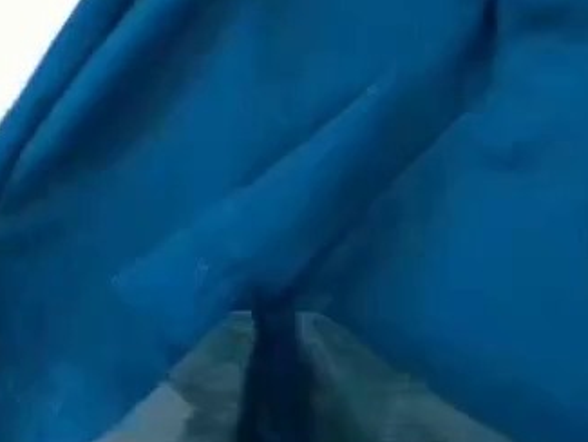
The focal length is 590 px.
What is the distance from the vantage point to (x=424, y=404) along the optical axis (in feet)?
0.234

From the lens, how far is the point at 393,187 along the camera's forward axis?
122mm

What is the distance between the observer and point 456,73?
0.127 meters

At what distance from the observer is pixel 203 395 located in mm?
70

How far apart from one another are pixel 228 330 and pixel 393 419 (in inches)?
1.33

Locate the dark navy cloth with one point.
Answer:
[259,301]

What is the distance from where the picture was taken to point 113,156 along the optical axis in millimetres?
119

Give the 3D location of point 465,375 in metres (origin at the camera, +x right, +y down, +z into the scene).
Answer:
(0.032, 0.029, 0.113)

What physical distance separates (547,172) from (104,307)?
0.300ft

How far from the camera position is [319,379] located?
0.087 m

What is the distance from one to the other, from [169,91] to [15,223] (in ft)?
0.137

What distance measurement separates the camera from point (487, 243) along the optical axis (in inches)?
4.63

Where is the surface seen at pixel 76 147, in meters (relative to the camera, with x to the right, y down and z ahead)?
(-0.045, -0.015, 0.116)

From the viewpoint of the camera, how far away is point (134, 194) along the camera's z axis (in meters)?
0.118

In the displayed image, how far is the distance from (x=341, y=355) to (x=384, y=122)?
0.055m
